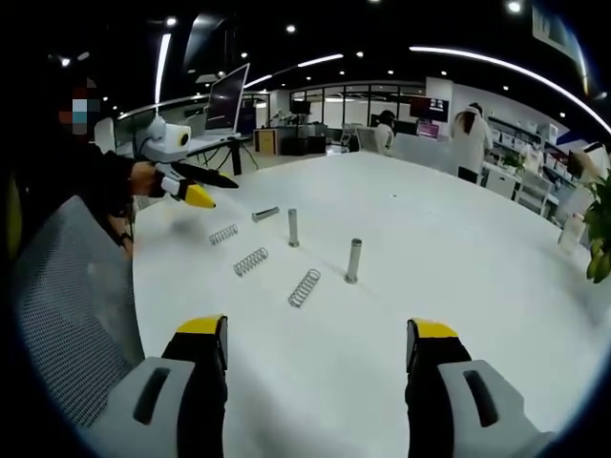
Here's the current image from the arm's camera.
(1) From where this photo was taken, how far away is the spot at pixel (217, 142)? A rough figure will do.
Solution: Depth: 501 millimetres.
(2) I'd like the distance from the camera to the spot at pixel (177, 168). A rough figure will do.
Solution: Roughly 283 millimetres.
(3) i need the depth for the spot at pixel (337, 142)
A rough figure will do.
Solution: 5511 millimetres or so.
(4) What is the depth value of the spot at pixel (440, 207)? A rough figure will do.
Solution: It's about 458 millimetres away.
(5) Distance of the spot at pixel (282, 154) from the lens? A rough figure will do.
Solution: Maybe 4555 millimetres.
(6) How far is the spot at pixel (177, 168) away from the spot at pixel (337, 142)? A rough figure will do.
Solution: About 5898 millimetres.
